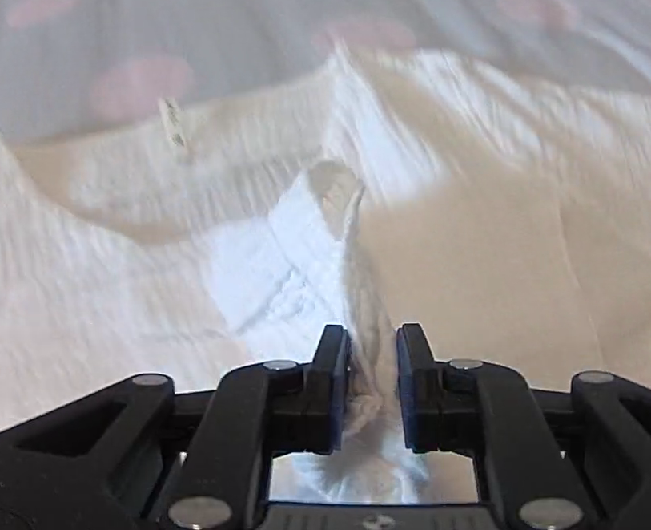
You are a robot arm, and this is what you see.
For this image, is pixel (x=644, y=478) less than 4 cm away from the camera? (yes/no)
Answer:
no
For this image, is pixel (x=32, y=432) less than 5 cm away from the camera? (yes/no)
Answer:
no
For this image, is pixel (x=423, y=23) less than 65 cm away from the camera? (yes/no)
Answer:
yes
